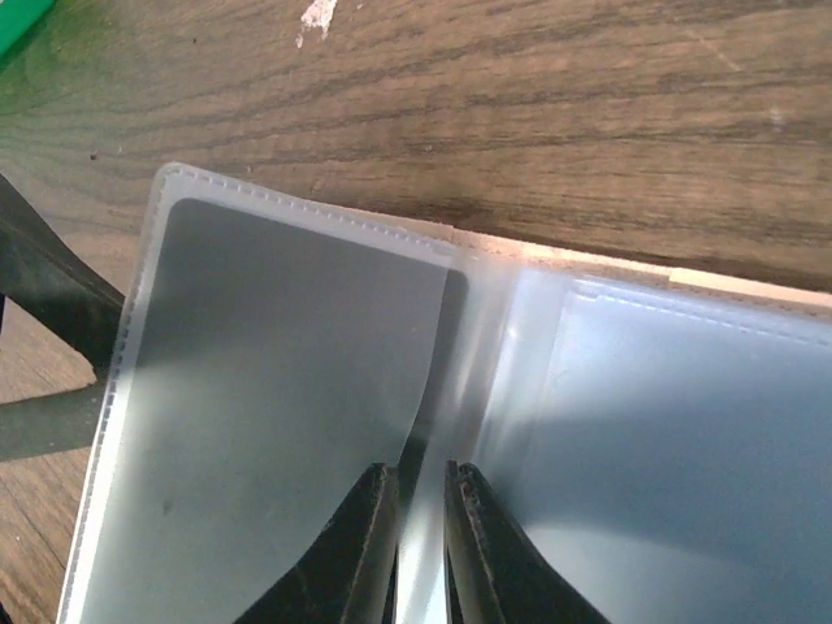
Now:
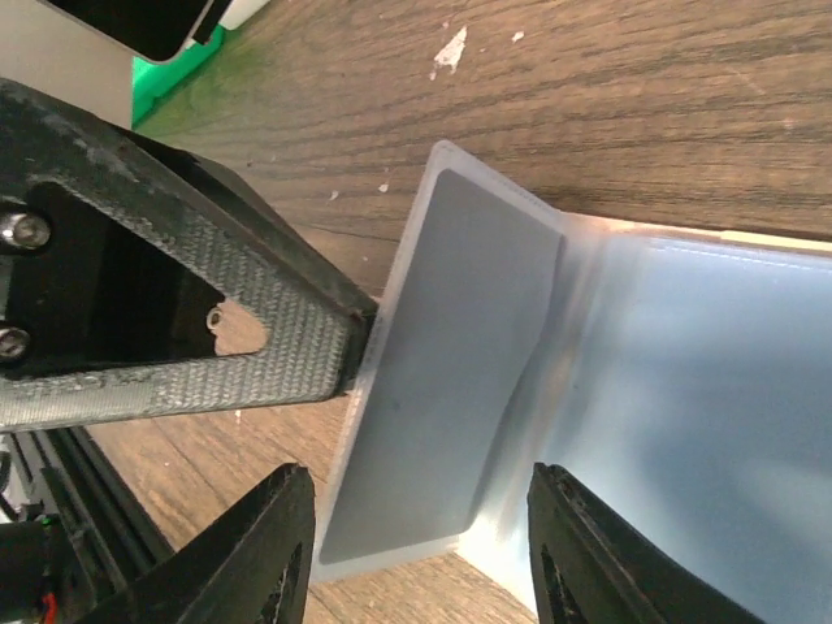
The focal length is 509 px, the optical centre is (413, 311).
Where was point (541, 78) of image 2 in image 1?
[435, 45]
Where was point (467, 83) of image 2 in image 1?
[342, 52]
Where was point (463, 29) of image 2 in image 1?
out of view
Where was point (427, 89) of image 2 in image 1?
[293, 59]
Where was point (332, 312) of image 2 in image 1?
moved
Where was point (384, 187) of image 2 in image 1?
hidden
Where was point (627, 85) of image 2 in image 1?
[548, 55]
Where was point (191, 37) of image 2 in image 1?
out of view
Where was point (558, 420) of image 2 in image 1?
hidden
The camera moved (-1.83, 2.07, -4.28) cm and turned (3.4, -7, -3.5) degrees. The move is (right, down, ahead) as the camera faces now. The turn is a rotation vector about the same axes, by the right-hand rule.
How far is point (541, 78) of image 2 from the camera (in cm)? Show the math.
In image 1: (435, 45)
Lens distortion: small
With the camera's turn undone = (435, 45) rotated by (-3.4, 7, 3.5) degrees = (512, 83)
Shift in x = 512 - 541 = -29 px
Pixels from centre = 512 - 413 = 99 px
Depth = (focal length * move right - pixels from centre * move ahead) / shift = (509 * (-1.83) - 99 * (-4.28)) / (-29) = (-931.47 - (-423.72)) / (-29) = -507.75 / (-29) = 17.5 cm
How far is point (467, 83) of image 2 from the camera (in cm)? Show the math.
In image 1: (342, 52)
Lens distortion: small
With the camera's turn undone = (342, 52) rotated by (-3.4, 7, 3.5) degrees = (420, 89)
Shift in x = 420 - 467 = -47 px
Pixels from centre = 420 - 413 = 7 px
Depth = (focal length * move right - pixels from centre * move ahead) / shift = (509 * (-1.83) - 7 * (-4.28)) / (-47) = (-931.47 - (-29.96)) / (-47) = -901.51 / (-47) = 19.2 cm
